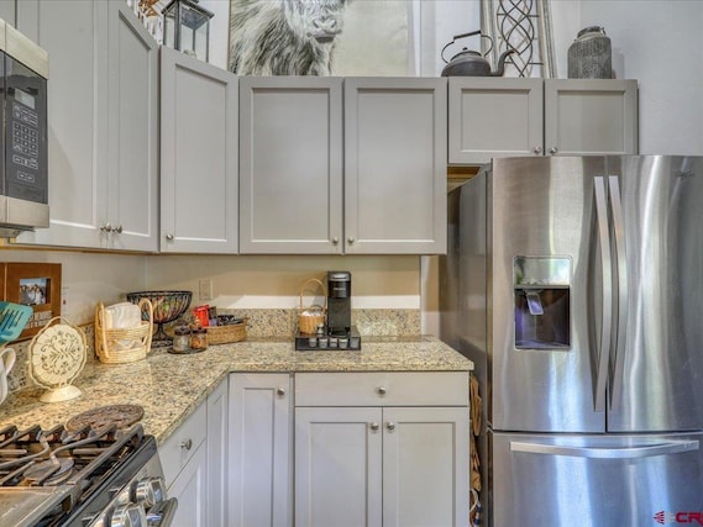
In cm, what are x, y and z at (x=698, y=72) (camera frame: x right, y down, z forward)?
(151, -84, 165)

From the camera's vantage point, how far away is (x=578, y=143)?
6.19ft

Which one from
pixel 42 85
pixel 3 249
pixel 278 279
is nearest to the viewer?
pixel 42 85

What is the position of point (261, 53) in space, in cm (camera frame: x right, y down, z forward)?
(-54, -125, 212)

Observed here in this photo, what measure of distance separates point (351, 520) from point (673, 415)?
137 centimetres

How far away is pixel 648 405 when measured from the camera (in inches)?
58.0

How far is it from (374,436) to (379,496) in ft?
0.84

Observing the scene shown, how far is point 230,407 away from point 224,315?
2.13 ft

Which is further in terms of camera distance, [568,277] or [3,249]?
[568,277]

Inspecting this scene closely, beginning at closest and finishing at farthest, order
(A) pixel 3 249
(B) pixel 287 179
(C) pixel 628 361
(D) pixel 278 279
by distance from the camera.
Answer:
(A) pixel 3 249, (C) pixel 628 361, (B) pixel 287 179, (D) pixel 278 279

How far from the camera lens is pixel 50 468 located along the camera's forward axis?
0.68 meters

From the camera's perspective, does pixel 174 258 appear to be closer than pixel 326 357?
No

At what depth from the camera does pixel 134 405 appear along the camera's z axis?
1064 mm

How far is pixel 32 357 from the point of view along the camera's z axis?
1.08 meters

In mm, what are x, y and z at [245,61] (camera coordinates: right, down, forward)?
(-632, -1198, 2111)

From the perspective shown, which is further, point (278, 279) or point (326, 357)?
point (278, 279)

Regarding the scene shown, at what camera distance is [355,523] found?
154 cm

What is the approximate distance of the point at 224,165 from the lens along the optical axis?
1767mm

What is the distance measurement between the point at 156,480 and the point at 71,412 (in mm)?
454

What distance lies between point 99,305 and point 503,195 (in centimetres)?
181

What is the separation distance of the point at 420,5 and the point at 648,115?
4.58 feet

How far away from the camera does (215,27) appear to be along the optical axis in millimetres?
2138

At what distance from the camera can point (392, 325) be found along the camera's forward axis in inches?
84.7
